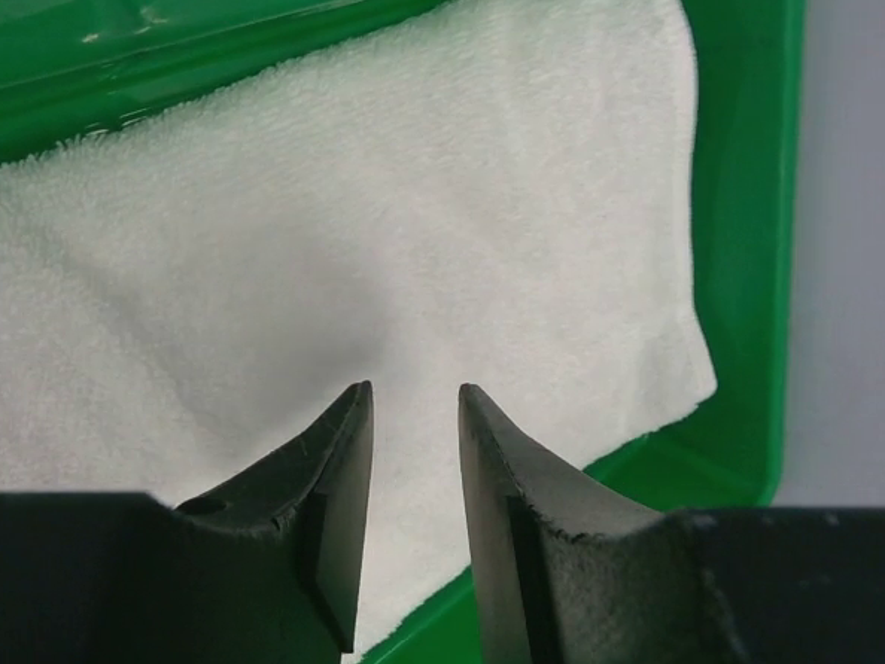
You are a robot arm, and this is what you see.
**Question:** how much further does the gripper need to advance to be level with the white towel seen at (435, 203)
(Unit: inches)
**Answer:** 2 inches

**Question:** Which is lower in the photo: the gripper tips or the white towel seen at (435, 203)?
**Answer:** the gripper tips

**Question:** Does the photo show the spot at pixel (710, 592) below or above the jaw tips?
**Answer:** below

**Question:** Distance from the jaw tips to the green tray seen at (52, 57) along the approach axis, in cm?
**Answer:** 3 centimetres

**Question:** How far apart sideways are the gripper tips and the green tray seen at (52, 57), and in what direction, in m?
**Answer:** 0.07 metres to the left

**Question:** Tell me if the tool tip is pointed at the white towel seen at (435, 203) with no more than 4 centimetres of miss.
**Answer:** yes

